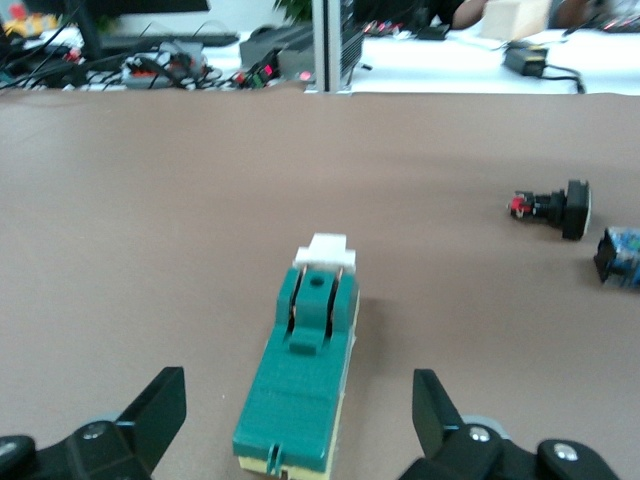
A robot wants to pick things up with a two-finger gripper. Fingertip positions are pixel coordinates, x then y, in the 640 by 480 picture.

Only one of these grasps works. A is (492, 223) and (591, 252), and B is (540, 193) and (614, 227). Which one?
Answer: B

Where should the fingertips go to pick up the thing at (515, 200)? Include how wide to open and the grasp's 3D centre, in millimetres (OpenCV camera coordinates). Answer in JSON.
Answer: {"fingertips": [[500, 203], [593, 225]], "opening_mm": 77, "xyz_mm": [200, -27, 348]}

